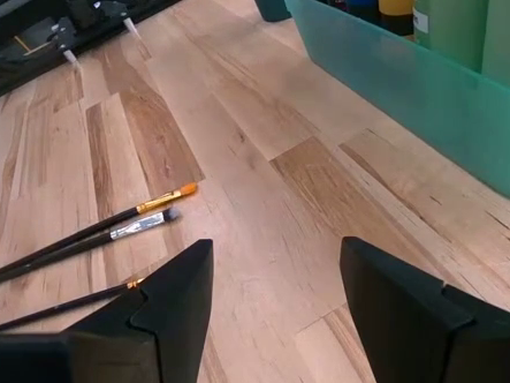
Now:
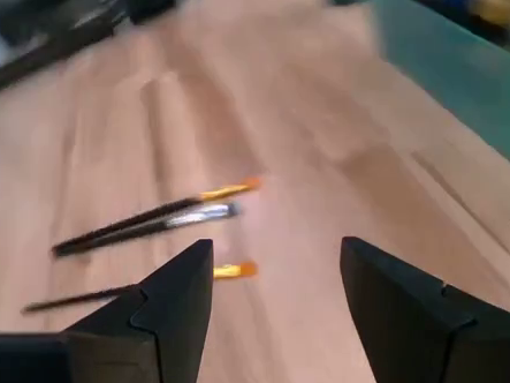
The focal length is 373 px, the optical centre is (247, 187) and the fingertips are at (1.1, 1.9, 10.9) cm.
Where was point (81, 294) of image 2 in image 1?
[18, 318]
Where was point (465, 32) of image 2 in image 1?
[374, 28]
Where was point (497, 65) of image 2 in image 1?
[408, 57]
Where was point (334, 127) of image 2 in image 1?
[267, 128]
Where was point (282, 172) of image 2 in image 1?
[219, 175]
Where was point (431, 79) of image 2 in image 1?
[353, 76]
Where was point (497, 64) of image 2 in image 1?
[408, 56]
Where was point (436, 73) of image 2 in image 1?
[357, 69]
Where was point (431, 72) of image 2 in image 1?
[352, 69]
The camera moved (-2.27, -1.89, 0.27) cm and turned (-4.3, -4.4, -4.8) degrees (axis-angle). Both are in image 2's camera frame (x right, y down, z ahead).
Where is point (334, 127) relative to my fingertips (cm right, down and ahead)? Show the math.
Match in image 1: (267, 128)
Lens distortion: small
Corrected for the turn = (267, 128) rotated by (4.3, 4.4, 4.8) degrees = (303, 102)
Disparity in x = 303 − 334 = -31 px
Pixels from centre = 303 − 247 = 56 px
Depth = (focal length × move right − pixels from centre × move ahead) / disparity = (373 × (-2.27) − 56 × 0.27) / (-31) = (-846.71 − 15.12) / (-31) = -861.83 / (-31) = 27.8 cm
Right of the camera = (x − centre x) × depth / focal length = (334 − 247) × 27.8 / 373 = 6.5 cm
Down from the camera = (y − centre y) × depth / focal length = (127 − 187) × 27.8 / 373 = -4.5 cm
From the fingertips = (right, down, depth) − fingertips = (6.5, -4.5, 27.8) − (1.1, 1.9, 10.9) = (5.4, -6.4, 16.9) cm
Between the fingers? no
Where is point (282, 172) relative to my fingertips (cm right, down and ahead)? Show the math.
Match in image 1: (219, 175)
Lens distortion: small
Corrected for the turn = (219, 175) rotated by (4.3, 4.4, 4.8) degrees = (250, 146)
Disparity in x = 250 − 282 = -32 px
Pixels from centre = 250 − 247 = 3 px
Depth = (focal length × move right − pixels from centre × move ahead) / disparity = (373 × (-2.27) − 3 × 0.27) / (-32) = (-846.71 − 0.81) / (-32) = -847.52 / (-32) = 26.5 cm
Right of the camera = (x − centre x) × depth / focal length = (282 − 247) × 26.5 / 373 = 2.5 cm
Down from the camera = (y − centre y) × depth / focal length = (172 − 187) × 26.5 / 373 = -1.1 cm
From the fingertips = (right, down, depth) − fingertips = (2.5, -1.1, 26.5) − (1.1, 1.9, 10.9) = (1.4, -3.0, 15.6) cm
Between the fingers? no
